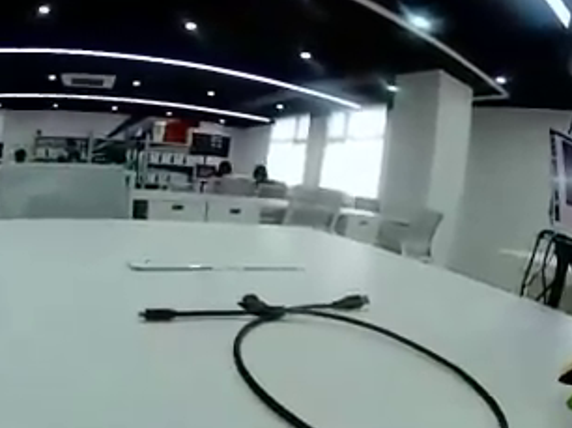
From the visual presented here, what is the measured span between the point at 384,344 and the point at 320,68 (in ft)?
17.440

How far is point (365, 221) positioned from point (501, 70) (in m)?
2.621

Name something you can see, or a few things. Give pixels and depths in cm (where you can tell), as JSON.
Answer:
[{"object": "black charging cable", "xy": [279, 406]}, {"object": "thin pale strip", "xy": [214, 268], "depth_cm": 58.2}]

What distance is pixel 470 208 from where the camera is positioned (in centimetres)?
521.2

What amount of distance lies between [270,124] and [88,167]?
5.880 metres

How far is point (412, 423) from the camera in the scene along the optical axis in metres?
0.226

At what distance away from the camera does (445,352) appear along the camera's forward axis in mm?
361

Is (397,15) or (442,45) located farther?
(442,45)

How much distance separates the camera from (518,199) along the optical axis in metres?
4.565

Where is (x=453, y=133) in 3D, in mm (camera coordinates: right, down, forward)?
(1972, -1010, 4328)

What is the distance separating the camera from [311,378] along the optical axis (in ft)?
0.904

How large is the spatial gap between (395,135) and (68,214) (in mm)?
4268

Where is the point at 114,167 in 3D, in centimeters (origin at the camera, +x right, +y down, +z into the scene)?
(-53.7, -16.5, 117.1)

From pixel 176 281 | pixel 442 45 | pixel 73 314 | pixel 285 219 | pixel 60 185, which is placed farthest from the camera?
pixel 442 45

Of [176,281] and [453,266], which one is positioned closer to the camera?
[176,281]

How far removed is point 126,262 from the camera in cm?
55.2

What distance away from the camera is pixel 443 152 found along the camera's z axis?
4264 mm

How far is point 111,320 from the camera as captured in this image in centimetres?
32.8
